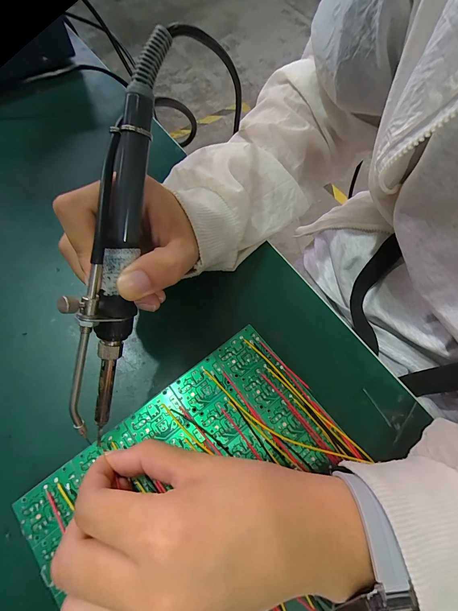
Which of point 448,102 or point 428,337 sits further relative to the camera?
point 428,337

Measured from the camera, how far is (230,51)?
4.350 ft

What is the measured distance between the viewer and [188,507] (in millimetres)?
119

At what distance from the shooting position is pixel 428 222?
0.236 m

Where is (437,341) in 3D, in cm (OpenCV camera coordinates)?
(19.1, 3.3, 26.8)

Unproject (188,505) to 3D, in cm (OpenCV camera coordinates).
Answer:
(-1.6, 8.2, 11.9)

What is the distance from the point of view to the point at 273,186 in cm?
24.4

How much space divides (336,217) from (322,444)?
0.271m

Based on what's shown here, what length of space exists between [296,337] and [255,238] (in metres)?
0.088

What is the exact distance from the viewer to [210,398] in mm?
192

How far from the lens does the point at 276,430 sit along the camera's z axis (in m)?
0.187

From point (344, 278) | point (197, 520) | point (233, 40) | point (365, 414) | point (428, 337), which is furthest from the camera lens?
point (233, 40)

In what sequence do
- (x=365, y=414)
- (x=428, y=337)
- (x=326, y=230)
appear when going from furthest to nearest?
(x=326, y=230) > (x=428, y=337) > (x=365, y=414)

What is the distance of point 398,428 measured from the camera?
0.667 ft

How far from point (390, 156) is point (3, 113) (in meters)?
0.347

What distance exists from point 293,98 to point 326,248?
0.171 m

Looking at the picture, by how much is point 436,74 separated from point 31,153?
355mm

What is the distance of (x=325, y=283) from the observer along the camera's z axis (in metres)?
0.341

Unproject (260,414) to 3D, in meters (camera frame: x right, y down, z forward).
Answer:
(0.021, 0.071, 0.190)

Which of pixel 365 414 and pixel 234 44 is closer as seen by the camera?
pixel 365 414

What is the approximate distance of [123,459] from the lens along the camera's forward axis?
160 mm

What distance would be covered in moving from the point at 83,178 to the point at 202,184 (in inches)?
8.37

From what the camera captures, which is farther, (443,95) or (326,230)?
(326,230)
